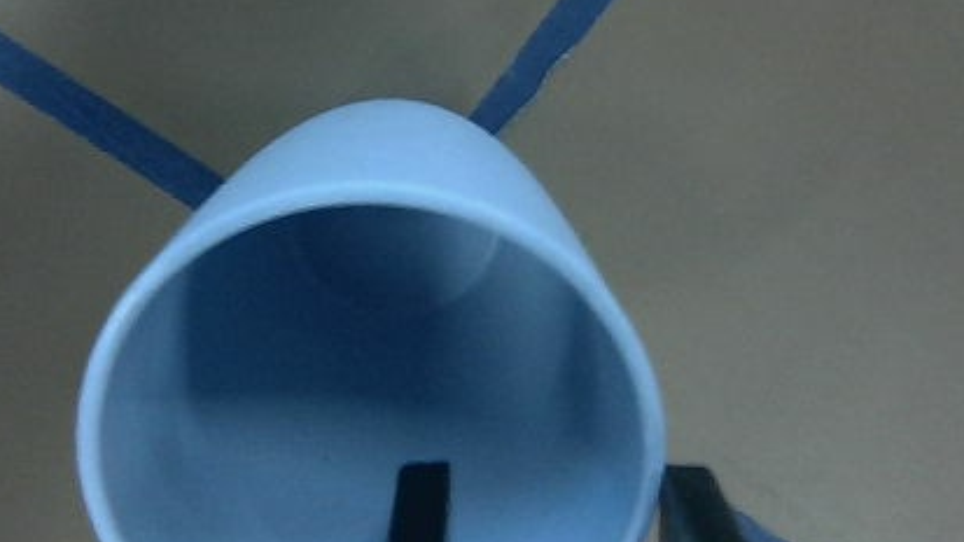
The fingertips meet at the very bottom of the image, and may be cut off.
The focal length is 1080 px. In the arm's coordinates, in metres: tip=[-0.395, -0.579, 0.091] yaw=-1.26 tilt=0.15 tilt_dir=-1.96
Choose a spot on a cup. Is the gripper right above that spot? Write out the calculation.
Cup: at (381, 300)
Where the gripper would land: (499, 375)
Error right in the picture ≈ -0.023 m
Error up in the picture ≈ 0.005 m
Picture right, in the arm's axes = (cos(yaw), sin(yaw)) = (cos(-1.26), sin(-1.26)) = (0.306, -0.952)
Picture up, in the arm's axes = (-sin(yaw), cos(yaw)) = (0.952, 0.306)
Move = error right × picture right + error up × picture up = -0.023 × (0.306, -0.952) + 0.005 × (0.952, 0.306) = (-0.002, 0.023) m
Target = tip + move = (-0.395, -0.579) + (-0.002, 0.023) = (-0.397, -0.556) m
Distance to move = √((-0.002)² + 0.023²) = 0.023 m
Lined up (within 0.02 m)? 0.023 ≥ 0.02, so no
